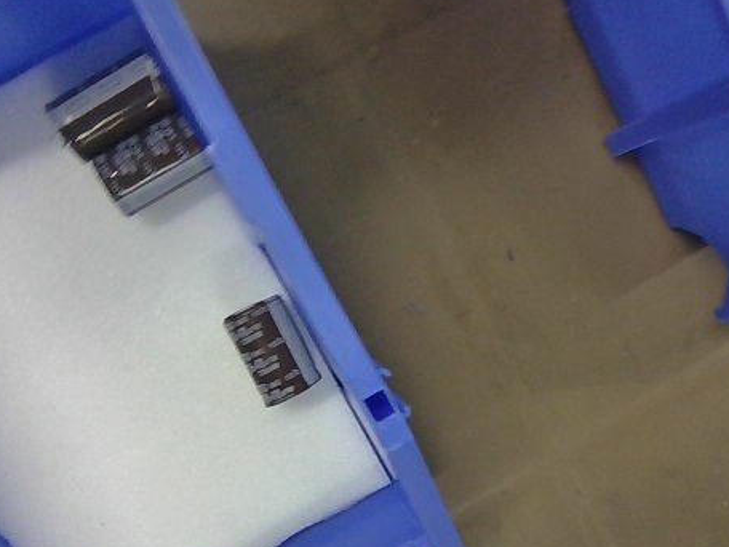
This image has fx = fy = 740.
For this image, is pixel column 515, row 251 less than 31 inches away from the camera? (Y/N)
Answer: Y.
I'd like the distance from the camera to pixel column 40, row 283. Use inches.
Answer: ~14.2 inches.
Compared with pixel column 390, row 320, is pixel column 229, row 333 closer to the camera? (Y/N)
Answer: Y.
